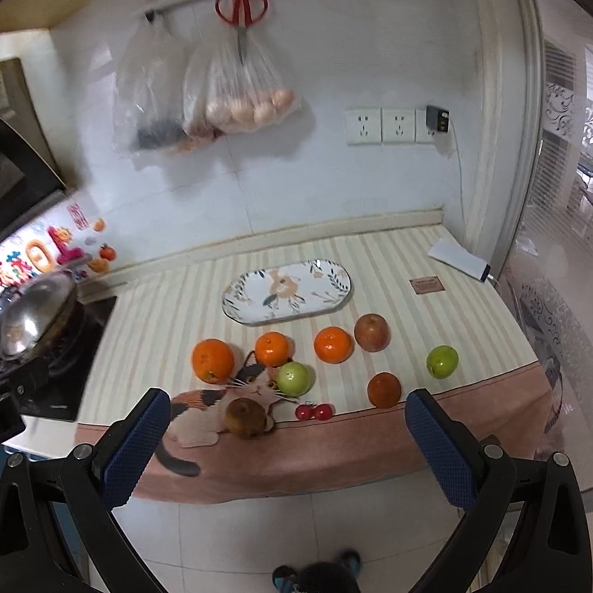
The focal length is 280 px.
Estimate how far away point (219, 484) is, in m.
0.401
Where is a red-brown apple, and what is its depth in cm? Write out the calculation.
Location: (372, 331)
Edge pixels: (372, 313), (372, 352)
Span in pixels = 352 - 313 = 39 px
True span: about 6.8 cm
Distance = focal length * true span / span in pixels = 280 * 6.8 / 39 = 48.8 cm
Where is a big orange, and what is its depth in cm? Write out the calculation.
Location: (213, 360)
Edge pixels: (212, 339), (212, 384)
Span in pixels = 384 - 339 = 45 px
True span: about 7.8 cm
Distance = focal length * true span / span in pixels = 280 * 7.8 / 45 = 48.5 cm
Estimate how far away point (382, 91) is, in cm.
46.0
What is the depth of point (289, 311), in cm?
57.9
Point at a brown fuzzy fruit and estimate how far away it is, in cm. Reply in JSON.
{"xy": [246, 418], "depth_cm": 39.2}
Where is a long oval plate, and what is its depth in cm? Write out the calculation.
Location: (240, 292)
Edge pixels: (221, 304), (352, 280)
Span in pixels = sqrt((352 - 221)^2 + (304 - 280)^2) = 133 px
True span: about 28.4 cm
Distance = focal length * true span / span in pixels = 280 * 28.4 / 133 = 59.8 cm
